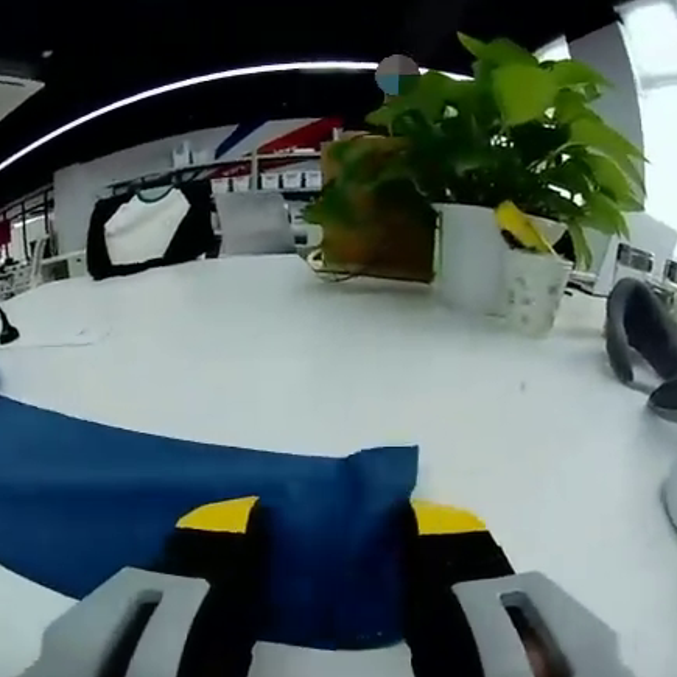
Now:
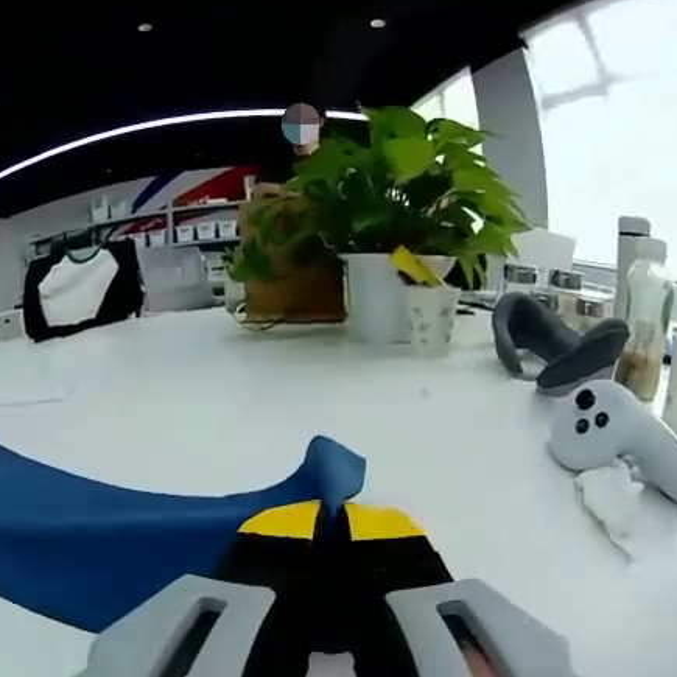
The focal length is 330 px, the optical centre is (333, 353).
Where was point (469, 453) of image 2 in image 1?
[575, 491]
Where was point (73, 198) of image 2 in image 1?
[153, 144]
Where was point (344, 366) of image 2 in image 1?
[429, 336]
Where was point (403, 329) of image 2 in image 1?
[500, 299]
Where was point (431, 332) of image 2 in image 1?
[535, 309]
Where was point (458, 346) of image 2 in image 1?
[560, 330]
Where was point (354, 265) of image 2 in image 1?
[449, 218]
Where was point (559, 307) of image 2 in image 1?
[673, 306]
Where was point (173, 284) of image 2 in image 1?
[252, 228]
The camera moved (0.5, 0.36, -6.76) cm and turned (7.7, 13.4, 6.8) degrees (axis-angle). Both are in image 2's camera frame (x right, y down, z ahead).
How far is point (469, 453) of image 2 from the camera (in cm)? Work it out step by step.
Match in image 1: (575, 491)
Lens distortion: too large to triangulate
Depth: about 19.9 cm
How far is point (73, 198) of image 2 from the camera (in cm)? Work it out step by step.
Match in image 1: (153, 144)
Lens distortion: too large to triangulate
Depth: about 363.8 cm
